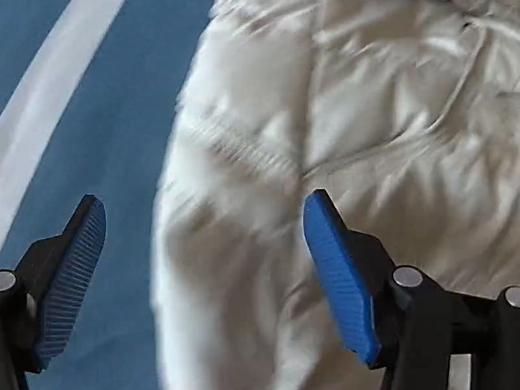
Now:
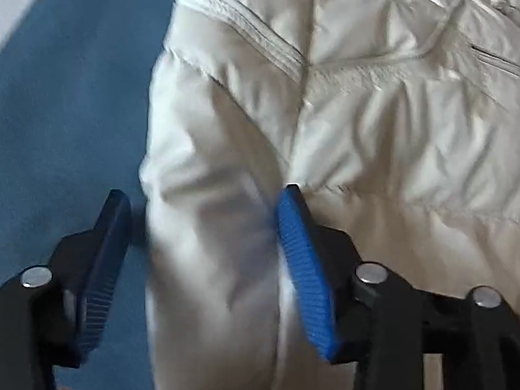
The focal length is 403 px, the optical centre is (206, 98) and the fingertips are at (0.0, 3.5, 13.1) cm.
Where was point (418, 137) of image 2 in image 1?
[432, 225]
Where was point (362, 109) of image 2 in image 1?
[367, 204]
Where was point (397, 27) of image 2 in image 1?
[406, 103]
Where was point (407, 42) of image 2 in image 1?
[418, 118]
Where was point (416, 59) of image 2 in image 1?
[429, 135]
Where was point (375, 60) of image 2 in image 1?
[381, 148]
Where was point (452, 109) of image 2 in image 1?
[472, 182]
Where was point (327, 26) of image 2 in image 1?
[324, 120]
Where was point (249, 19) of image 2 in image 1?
[237, 136]
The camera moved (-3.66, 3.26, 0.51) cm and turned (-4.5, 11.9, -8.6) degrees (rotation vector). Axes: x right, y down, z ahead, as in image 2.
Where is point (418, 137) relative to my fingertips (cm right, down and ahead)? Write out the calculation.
Same point in image 1: (432, 225)
Lens distortion: significant, but it mostly cancels in the depth
With the camera's turn undone = (432, 225) rotated by (4.5, -11.9, 8.6) degrees = (312, 205)
Disparity in x = 312 − 418 = -106 px
Pixels from centre = 312 − 206 = 106 px
Depth = (focal length × move right − pixels from centre × move ahead) ÷ disparity = (403 × (-3.66) − 106 × 0.51) ÷ (-106) = (-1474.98 − 54.06) ÷ (-106) = -1529.04 ÷ (-106) = 14.4 cm
Right of the camera ≈ 8.5 cm
Down from the camera ≈ 1.6 cm
From the fingertips = (right, down, depth) − fingertips = (8.5, 1.6, 14.4) − (0.0, 3.5, 13.1) = (8.5, -1.9, 1.3) cm
Would the fingertips close on that exact spot? no
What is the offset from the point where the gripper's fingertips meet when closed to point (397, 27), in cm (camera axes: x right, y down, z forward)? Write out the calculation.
Same point in image 1: (406, 103)
Lens distortion: significant, but it mostly cancels in the depth
With the camera's turn undone = (406, 103) rotated by (4.5, -11.9, 8.6) degrees = (310, 94)
Disparity in x = 310 − 397 = -87 px
Pixels from centre = 310 − 206 = 104 px
Depth = (focal length × move right − pixels from centre × move ahead) ÷ disparity = (403 × (-3.66) − 104 × 0.51) ÷ (-87) = (-1474.98 − 53.04) ÷ (-87) = -1528.02 ÷ (-87) = 17.6 cm
Right of the camera ≈ 9.3 cm
Down from the camera ≈ -3.4 cm
From the fingertips = (right, down, depth) − fingertips = (9.3, -3.4, 17.6) − (0.0, 3.5, 13.1) = (9.3, -6.9, 4.5) cm
Would the fingertips close on that exact spot? no
